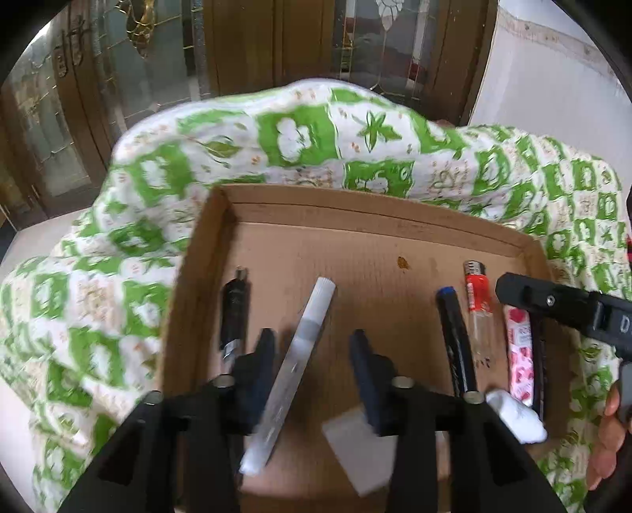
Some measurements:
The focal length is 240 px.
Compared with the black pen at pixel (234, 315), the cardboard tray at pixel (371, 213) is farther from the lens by 3 centimetres.
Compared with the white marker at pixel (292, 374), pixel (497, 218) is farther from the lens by 4 centimetres.
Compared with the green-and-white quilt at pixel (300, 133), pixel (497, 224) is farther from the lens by 4 centimetres.
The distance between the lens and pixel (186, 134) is 12 centimetres.
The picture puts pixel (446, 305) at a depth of 15 centimetres.
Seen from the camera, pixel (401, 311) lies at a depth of 16 centimetres.
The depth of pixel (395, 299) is 16 centimetres.
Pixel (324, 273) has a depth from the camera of 17 centimetres.
